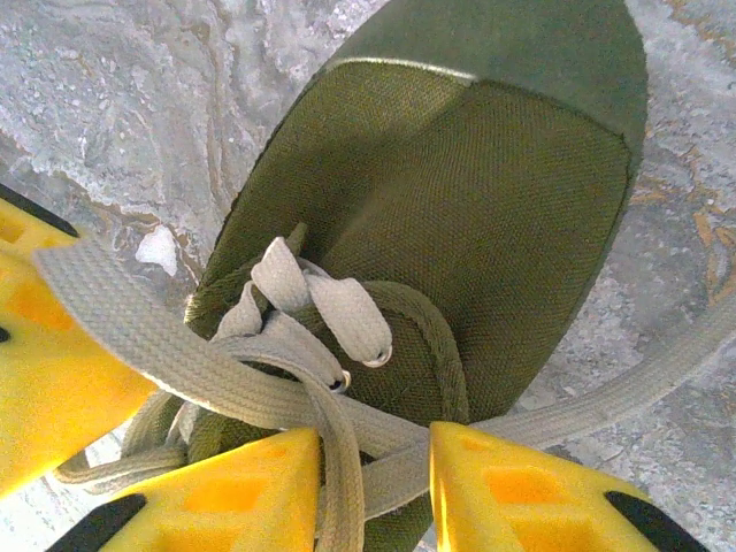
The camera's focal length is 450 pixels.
Is the spot at pixel (x=102, y=338) less than 1 inch from the camera? Yes or no?
=> no
Roughly how far is the spot at pixel (x=461, y=528) from the spot at pixel (x=361, y=212) in the actual scene (inches)? No need to be exact.
=> approx. 3 inches
The spot at pixel (x=533, y=200) nearer to the lens than the spot at pixel (x=116, y=29)? Yes or no?
=> yes
What's the depth to the spot at pixel (x=83, y=276) (inches)? No need to be exact.
=> approx. 3 inches
